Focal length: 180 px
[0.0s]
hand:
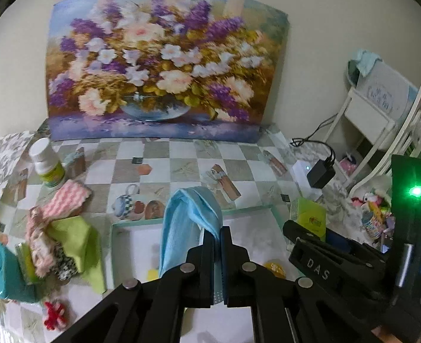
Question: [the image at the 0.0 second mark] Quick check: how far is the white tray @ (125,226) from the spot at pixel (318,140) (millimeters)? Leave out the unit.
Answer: 720

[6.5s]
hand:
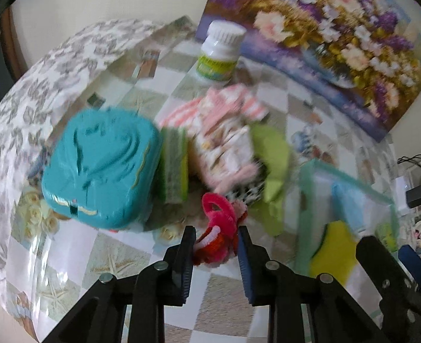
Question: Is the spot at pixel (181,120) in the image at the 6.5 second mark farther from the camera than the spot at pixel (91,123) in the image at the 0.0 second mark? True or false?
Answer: False

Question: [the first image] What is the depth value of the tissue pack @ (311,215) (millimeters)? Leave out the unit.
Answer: 177

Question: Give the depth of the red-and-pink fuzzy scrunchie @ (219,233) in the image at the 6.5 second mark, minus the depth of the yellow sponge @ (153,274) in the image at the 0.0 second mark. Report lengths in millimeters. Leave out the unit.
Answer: -96

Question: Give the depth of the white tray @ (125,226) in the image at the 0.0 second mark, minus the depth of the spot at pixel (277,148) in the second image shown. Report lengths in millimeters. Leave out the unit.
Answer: 58

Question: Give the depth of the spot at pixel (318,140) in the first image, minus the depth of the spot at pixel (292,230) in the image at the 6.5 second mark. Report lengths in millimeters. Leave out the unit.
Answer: 439

